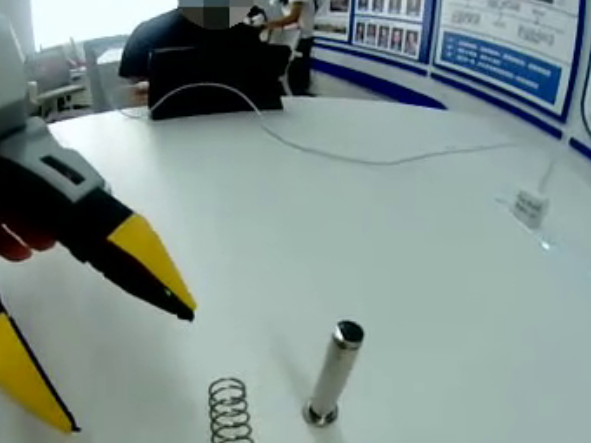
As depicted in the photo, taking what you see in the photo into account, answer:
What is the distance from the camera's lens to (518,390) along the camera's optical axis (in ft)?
0.581

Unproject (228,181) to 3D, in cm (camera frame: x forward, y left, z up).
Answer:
(35.9, 6.5, 4.1)

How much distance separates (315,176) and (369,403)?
266mm

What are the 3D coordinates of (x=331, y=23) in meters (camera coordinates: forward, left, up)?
(3.775, -0.480, 2.301)

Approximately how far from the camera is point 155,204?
310mm

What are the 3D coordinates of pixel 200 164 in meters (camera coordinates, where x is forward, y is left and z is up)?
(0.395, 0.103, 0.066)

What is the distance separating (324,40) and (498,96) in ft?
8.061

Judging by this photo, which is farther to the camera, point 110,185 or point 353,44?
point 353,44

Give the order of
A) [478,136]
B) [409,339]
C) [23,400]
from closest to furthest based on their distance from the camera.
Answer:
[23,400]
[409,339]
[478,136]

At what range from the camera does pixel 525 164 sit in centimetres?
64.6

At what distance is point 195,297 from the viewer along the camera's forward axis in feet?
0.697

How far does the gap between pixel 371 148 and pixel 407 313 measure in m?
0.325

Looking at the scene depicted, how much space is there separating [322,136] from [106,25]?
4.268 m

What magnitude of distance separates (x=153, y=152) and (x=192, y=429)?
36.5cm

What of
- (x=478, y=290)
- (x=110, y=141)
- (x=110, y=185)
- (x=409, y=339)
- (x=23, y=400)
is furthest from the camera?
(x=110, y=141)

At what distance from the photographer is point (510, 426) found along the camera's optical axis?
0.155m

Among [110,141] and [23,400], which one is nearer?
[23,400]

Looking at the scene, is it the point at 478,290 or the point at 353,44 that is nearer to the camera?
the point at 478,290

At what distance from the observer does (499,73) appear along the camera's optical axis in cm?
204.7

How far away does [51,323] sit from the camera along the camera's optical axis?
0.581 feet

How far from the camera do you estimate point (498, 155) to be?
0.634 metres

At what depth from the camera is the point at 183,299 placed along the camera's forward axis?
0.137 meters

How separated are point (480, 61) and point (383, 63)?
115.6 cm
